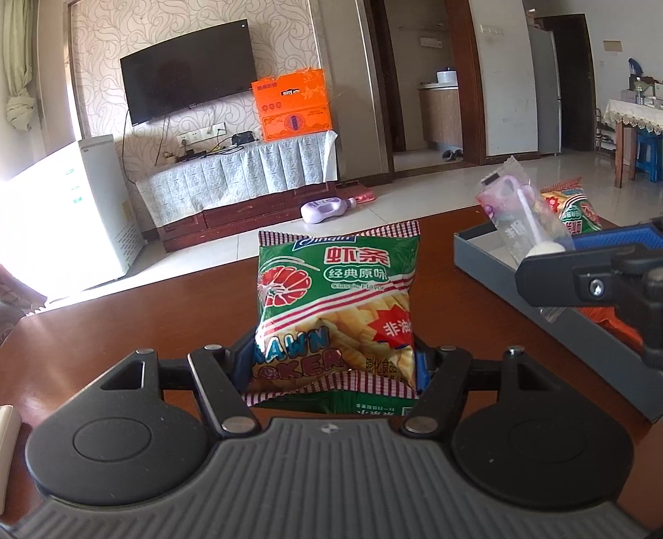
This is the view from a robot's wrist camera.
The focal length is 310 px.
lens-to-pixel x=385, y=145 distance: 2.5 m
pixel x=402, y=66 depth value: 3.4 m
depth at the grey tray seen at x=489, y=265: 0.3 m
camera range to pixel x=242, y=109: 2.1 m
